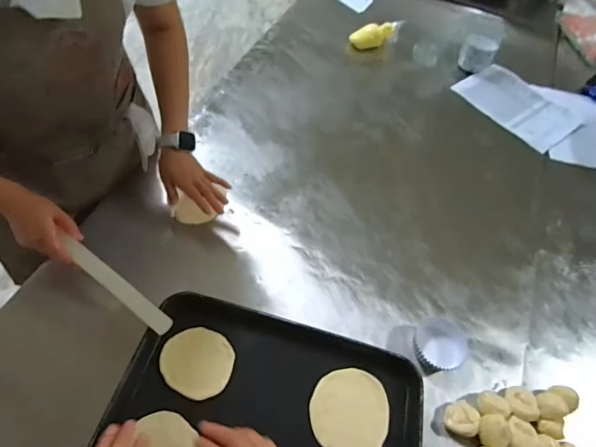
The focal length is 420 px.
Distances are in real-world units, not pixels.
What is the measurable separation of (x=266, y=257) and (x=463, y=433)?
1.349ft

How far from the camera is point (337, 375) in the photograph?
601mm

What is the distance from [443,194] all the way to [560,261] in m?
0.26

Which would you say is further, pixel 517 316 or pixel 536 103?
pixel 536 103

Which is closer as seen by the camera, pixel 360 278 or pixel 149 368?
pixel 149 368

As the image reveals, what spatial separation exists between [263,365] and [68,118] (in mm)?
465

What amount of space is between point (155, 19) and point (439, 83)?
758 millimetres

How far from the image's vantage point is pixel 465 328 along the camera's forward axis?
727mm

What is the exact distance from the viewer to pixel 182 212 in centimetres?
77.0

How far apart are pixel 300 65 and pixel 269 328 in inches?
27.40

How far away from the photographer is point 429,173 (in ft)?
3.17

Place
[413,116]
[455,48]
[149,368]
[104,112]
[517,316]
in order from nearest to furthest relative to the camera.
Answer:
[149,368], [104,112], [517,316], [413,116], [455,48]

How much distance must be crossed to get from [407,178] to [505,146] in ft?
0.87

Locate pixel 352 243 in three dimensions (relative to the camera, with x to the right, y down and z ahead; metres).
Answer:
(0.102, 0.038, 0.791)

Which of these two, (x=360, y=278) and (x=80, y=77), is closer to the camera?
(x=80, y=77)

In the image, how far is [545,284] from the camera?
2.642 feet

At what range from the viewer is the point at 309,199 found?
834 mm

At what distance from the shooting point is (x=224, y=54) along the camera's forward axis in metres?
2.21

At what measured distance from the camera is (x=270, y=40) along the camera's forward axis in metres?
1.14

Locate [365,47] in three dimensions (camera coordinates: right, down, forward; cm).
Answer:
(18.4, -48.6, 116.6)

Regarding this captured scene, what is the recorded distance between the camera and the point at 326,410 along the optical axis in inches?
22.73

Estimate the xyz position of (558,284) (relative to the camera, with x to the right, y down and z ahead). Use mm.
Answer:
(493, 115, 809)

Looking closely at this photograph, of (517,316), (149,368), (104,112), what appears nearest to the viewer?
(149,368)
